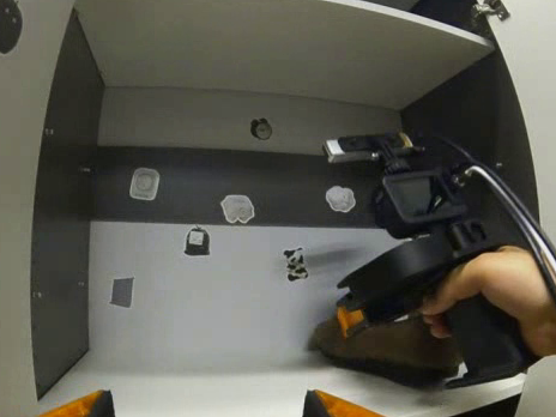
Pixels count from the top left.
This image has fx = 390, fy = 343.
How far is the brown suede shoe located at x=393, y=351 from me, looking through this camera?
358 mm
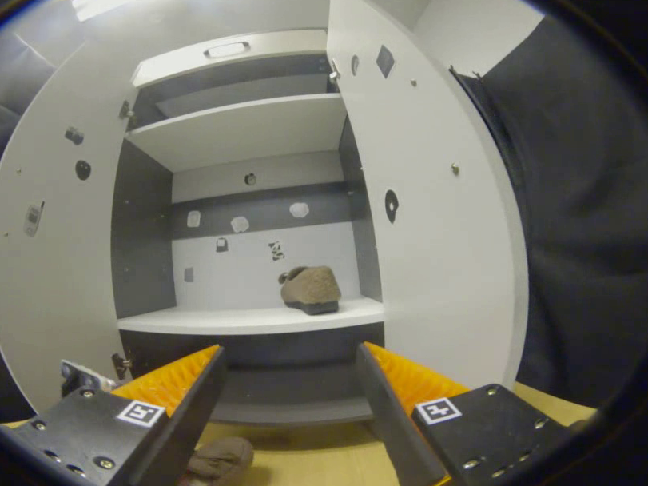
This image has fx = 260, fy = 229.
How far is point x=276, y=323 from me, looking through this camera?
373 mm
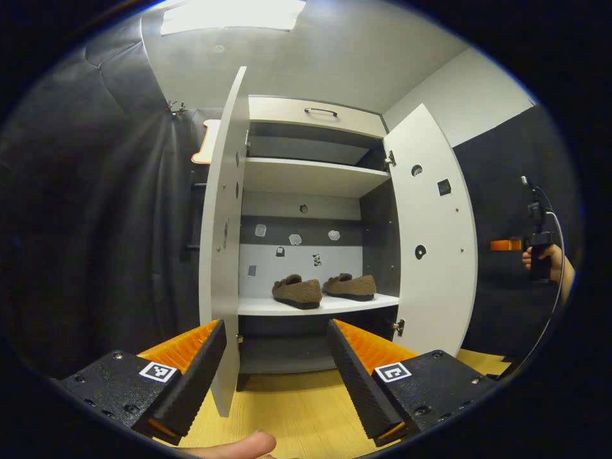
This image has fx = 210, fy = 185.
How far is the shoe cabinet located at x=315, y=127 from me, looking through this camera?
586 mm
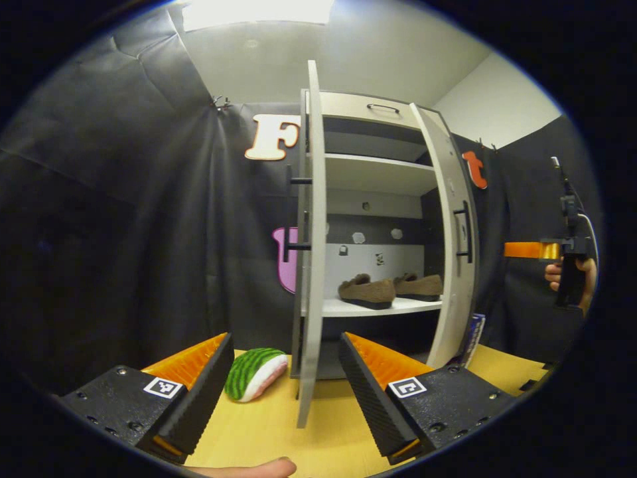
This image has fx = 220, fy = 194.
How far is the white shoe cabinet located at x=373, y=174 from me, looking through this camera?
632 mm
